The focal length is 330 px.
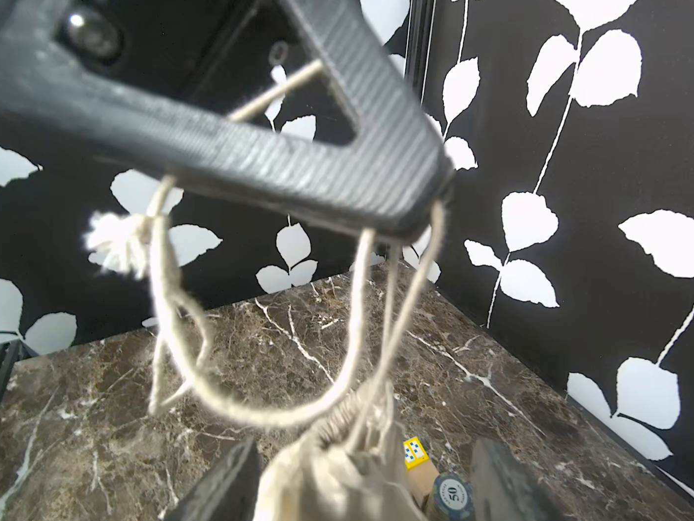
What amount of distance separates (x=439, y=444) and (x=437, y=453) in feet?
0.042

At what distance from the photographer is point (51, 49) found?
0.192ft

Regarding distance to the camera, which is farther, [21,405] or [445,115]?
[445,115]

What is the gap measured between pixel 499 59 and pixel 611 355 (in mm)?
444

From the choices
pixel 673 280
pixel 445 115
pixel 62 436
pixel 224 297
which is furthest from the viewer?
pixel 224 297

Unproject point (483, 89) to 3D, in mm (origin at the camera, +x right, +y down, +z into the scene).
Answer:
(228, -265, 546)

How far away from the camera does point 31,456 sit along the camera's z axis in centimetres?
40.0

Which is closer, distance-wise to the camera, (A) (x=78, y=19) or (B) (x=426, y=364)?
(A) (x=78, y=19)

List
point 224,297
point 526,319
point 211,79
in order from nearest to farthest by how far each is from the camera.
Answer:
point 211,79
point 526,319
point 224,297

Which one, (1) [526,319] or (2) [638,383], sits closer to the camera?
(2) [638,383]

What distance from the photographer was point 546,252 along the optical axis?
507 millimetres

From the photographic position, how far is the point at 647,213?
38.5 cm

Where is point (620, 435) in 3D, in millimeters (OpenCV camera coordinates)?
(397, 237, 461)

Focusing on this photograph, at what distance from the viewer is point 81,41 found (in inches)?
2.36

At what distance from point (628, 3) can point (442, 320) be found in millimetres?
478

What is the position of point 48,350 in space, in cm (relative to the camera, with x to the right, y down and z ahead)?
(-50.1, 14.1, 58.0)

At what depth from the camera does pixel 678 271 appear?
0.370m

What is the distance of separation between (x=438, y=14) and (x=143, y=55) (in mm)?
679

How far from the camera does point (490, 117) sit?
54.4cm

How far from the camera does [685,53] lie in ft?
1.084

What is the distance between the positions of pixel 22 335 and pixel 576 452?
840 millimetres

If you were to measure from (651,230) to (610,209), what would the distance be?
5.1 cm

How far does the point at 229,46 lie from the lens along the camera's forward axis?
0.260ft
